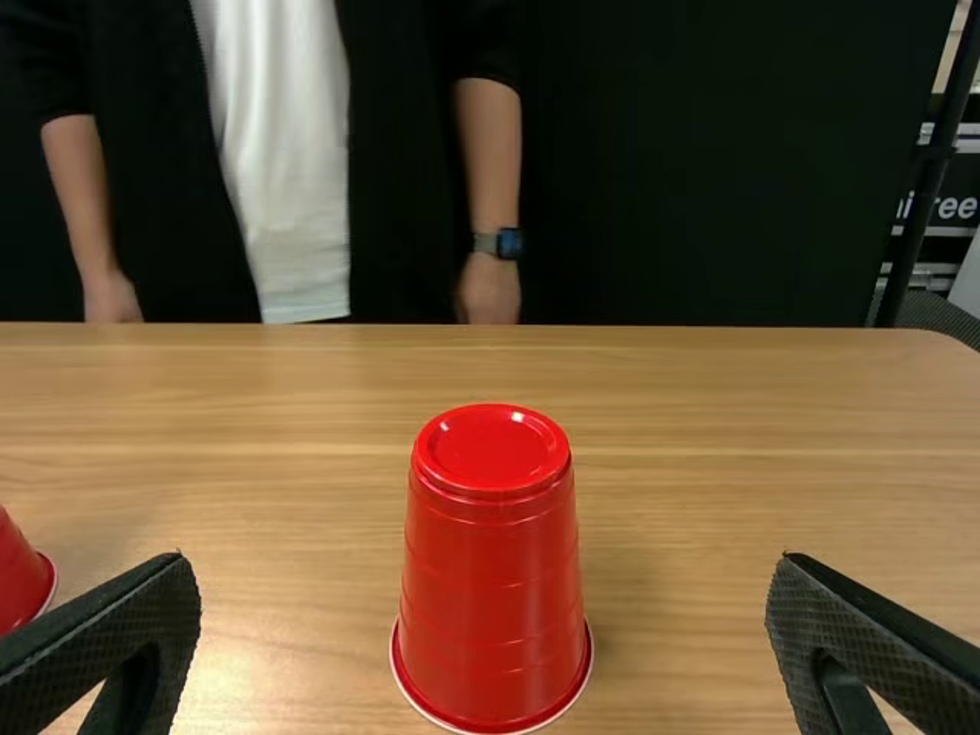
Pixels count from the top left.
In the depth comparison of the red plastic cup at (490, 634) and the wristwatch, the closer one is the red plastic cup.
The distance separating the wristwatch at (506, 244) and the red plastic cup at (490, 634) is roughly 19.6 inches.
